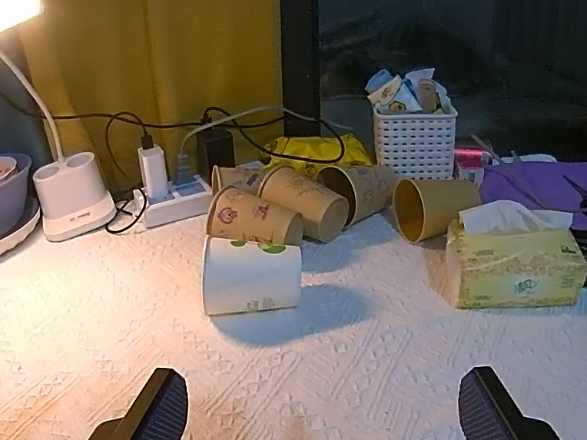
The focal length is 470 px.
**From where the camera stands, is the white basket or the tissue box at (531, 266) closer?**
tissue box

**Hey, how wide's the white paper cup at (245, 276)? (Unit: centimetres)**
8.0

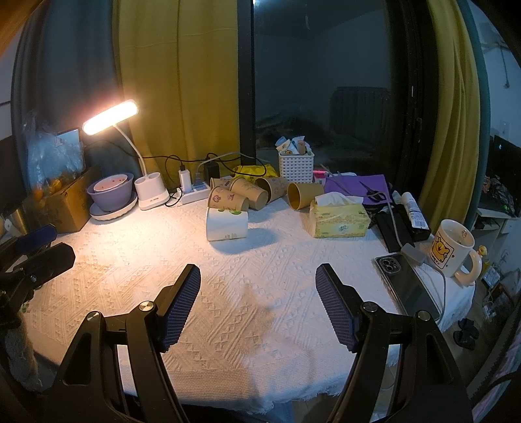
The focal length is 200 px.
**From where the camera stands, is the white textured cloth at (257, 342) or the tissue pack closer?**
white textured cloth

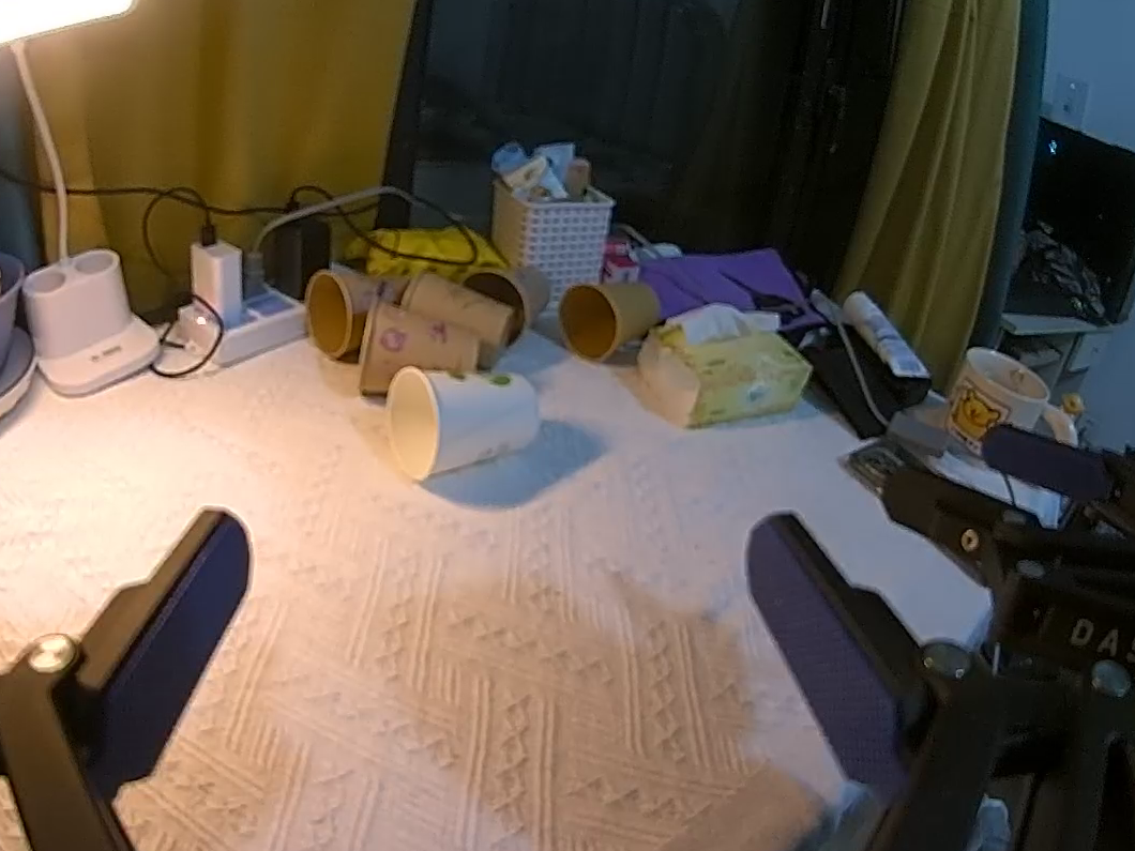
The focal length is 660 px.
**From where the camera stands, is the white basket or the cup at (447, 416) closer?**
cup

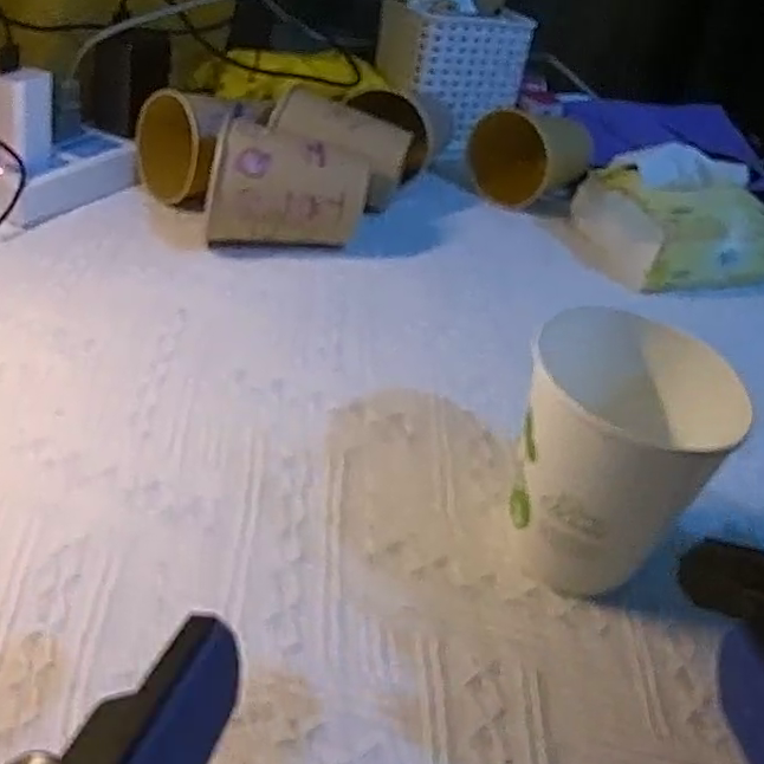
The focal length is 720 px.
**From where the camera stands, is the white basket or the white paper cup at (606, 473) closer?**
white paper cup

